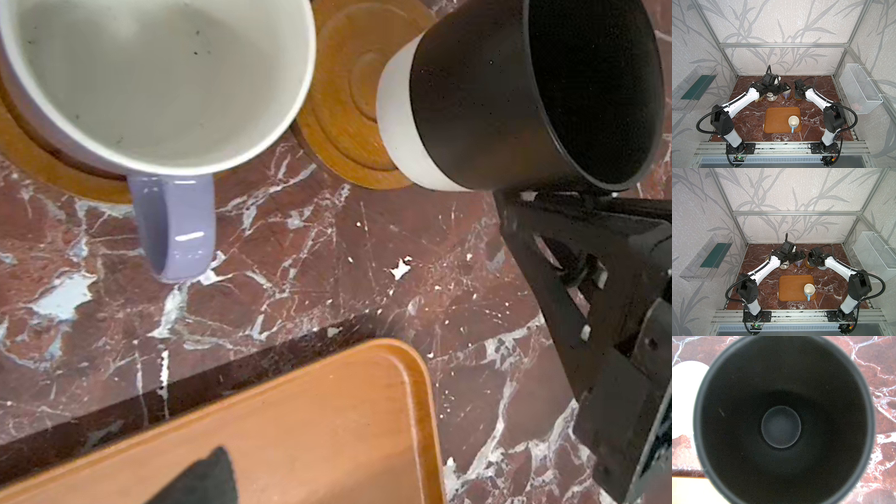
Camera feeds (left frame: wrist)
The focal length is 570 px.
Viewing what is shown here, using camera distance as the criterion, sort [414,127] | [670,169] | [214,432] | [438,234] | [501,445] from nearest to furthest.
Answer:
[414,127] < [214,432] < [438,234] < [501,445] < [670,169]

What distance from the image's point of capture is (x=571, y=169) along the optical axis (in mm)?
186

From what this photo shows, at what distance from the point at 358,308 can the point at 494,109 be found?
167mm

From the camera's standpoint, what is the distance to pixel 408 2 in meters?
0.320

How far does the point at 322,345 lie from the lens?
1.077ft

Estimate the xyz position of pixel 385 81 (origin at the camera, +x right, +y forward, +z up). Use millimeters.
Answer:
(22, 253, 71)

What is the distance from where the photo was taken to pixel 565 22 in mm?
230

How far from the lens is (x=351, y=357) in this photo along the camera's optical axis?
1.088ft

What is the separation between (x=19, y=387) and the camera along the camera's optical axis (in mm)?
275

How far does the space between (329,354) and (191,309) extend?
0.068 meters

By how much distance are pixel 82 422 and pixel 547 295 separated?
7.71 inches

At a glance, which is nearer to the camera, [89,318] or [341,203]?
[89,318]

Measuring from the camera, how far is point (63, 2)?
0.257 meters

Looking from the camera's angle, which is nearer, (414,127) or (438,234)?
(414,127)

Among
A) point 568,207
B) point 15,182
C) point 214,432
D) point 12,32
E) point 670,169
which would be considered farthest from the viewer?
point 670,169

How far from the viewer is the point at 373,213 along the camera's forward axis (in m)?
0.336

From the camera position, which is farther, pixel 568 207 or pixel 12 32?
pixel 568 207

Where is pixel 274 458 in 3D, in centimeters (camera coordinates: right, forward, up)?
(-2.5, 31.8, -9.2)

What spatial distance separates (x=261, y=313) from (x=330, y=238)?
48 mm

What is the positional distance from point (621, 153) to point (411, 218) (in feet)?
0.491

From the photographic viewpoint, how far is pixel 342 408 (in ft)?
1.089

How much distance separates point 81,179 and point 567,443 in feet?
1.157

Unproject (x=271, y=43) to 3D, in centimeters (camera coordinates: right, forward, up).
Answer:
(-2.4, 22.9, 7.5)
